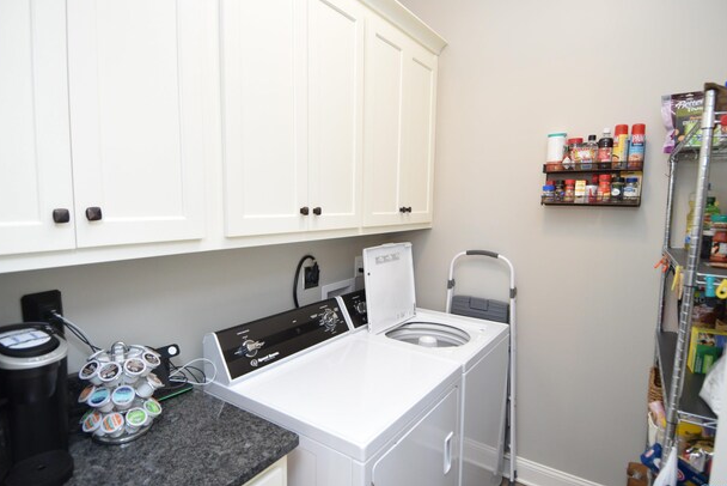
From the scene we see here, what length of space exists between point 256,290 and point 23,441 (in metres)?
0.92

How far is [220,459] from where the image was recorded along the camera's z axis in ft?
3.07

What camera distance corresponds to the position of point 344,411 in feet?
3.77

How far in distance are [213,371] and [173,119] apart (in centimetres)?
81

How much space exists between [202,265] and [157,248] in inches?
17.8

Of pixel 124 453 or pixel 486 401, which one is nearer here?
pixel 124 453

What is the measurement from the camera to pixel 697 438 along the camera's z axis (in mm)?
1304

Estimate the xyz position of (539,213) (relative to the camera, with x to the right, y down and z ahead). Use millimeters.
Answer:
(917, -151, 2051)

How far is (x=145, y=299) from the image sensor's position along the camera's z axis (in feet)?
4.24

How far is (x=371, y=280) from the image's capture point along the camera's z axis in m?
1.87

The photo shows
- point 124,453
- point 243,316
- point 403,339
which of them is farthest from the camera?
point 403,339

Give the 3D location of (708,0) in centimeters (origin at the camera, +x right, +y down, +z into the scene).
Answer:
(141, -99, 162)

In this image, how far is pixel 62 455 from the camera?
881mm

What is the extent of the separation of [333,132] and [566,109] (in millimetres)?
1222

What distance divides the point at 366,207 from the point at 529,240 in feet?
3.11

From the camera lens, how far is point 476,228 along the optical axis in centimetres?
224

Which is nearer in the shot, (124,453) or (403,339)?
(124,453)

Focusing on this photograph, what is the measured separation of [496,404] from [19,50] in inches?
83.6

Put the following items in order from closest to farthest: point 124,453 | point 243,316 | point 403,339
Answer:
point 124,453 < point 243,316 < point 403,339

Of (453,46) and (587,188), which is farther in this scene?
(453,46)

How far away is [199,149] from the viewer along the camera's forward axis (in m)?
1.07

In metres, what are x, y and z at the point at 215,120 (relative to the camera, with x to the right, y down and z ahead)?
(-0.41, -0.34, 1.11)

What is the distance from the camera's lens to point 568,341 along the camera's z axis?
2.03m
